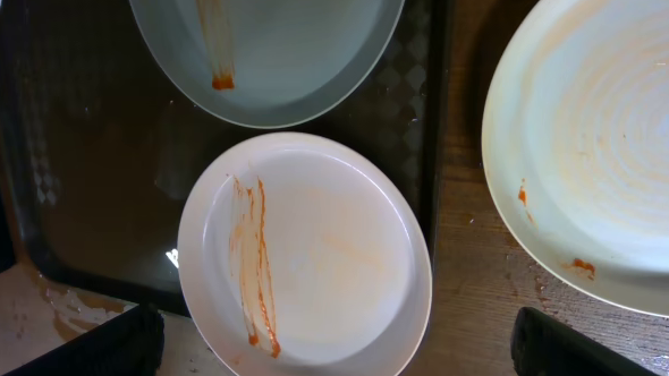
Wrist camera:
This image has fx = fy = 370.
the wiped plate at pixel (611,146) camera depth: 19.1 cm
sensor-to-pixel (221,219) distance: 28.0 cm
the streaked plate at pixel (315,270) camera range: 26.5 cm
